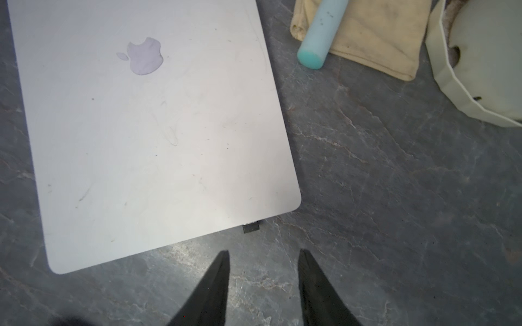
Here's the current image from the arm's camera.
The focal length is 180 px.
Sighting down the gripper, is the small black receiver near (x=252, y=227) within 5 centimetres of that line?
yes
From the tips of the fingers, how far forward along the approach axis is the small black receiver near (x=252, y=227), in centimetres?
6.0 centimetres
